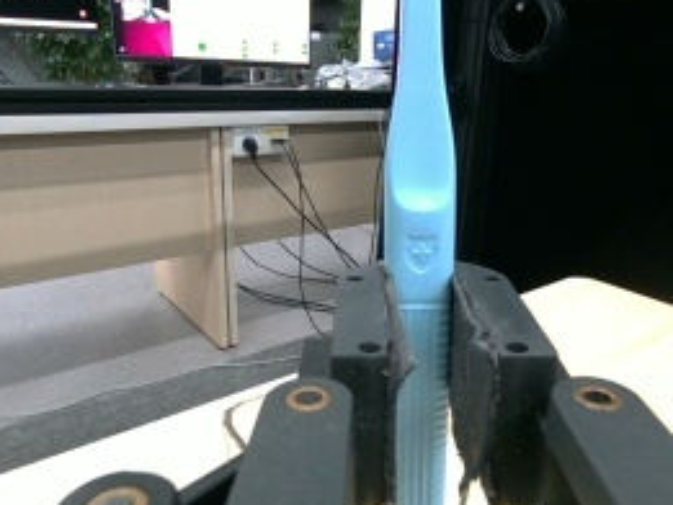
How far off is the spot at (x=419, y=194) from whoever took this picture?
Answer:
Approx. 3.7 in
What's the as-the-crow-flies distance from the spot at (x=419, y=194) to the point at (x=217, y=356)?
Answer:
Approx. 65.0 in
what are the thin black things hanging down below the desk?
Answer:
they're cables, some of them plugged into a power strip.
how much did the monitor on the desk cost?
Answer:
can't tell from the photo
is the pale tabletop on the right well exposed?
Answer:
no, it's pretty washed out and overly bright.
